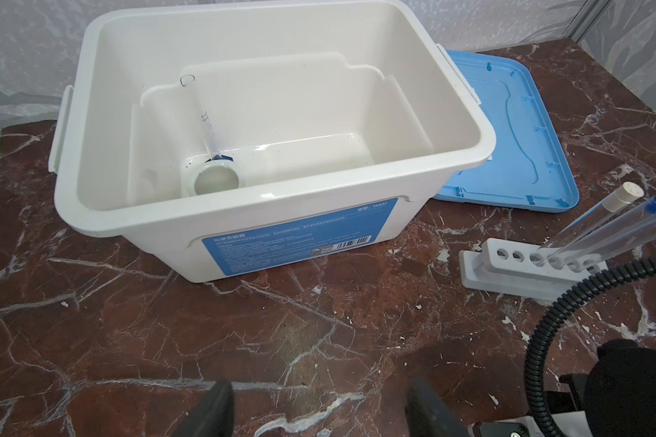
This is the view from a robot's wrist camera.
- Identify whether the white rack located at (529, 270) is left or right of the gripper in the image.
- Going by the photo, right.
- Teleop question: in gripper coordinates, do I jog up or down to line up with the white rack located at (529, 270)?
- Shift down.
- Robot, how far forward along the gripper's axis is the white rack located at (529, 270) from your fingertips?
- 207 mm ahead.
